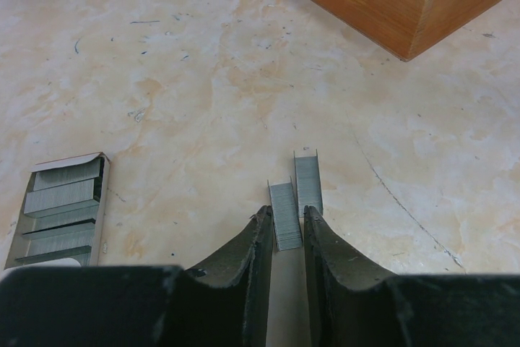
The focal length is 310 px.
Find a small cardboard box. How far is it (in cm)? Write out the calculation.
Location: (58, 233)
Edge pixels: (21, 206), (102, 216)
Size in the image = sqrt((102 - 21)**2 + (216 - 206)**2) = 82 px
Actual size ~ 4.4 cm
Distance = focal length * actual size / size in the image = 310 * 4.4 / 82 = 16.6 cm
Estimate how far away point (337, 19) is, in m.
0.24
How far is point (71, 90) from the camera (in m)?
0.22
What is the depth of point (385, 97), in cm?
19.6
